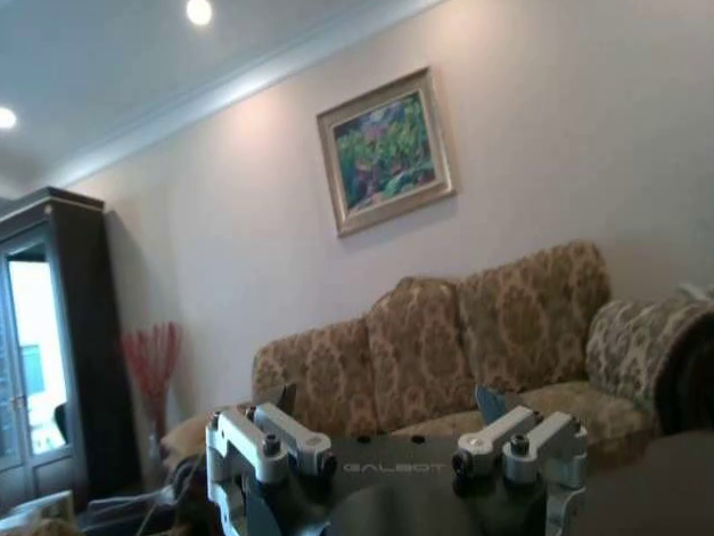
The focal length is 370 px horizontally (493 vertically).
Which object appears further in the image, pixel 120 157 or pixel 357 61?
pixel 120 157

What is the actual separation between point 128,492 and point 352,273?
1750 mm

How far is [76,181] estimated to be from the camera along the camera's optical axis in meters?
3.044

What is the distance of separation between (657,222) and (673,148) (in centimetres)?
32.4

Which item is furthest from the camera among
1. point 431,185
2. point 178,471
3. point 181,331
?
point 181,331

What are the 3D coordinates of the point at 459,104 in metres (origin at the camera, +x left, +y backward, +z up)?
(-0.645, -2.328, 0.773)

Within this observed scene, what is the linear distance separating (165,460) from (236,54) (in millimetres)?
2060

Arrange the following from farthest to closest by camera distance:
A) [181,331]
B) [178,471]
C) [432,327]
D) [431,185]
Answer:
[181,331]
[431,185]
[432,327]
[178,471]

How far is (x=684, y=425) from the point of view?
120.0cm

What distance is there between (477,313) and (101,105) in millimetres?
2755

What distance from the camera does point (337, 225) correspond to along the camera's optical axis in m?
2.457

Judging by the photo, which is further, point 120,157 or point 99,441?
point 120,157

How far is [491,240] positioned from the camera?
88.40 inches

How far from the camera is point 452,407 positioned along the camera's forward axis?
1878 millimetres

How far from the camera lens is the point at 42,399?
2452 millimetres

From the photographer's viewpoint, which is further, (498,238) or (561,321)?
(498,238)

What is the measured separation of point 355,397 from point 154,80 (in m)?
2.121

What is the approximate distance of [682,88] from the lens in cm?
204.0

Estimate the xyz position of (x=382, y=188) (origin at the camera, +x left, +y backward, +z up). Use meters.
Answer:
(-0.160, -2.413, 0.386)

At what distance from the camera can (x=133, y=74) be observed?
8.165 ft

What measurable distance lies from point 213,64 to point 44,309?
5.515ft

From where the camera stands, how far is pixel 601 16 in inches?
84.62

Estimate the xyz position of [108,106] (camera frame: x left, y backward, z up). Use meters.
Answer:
(1.790, -2.679, 0.870)
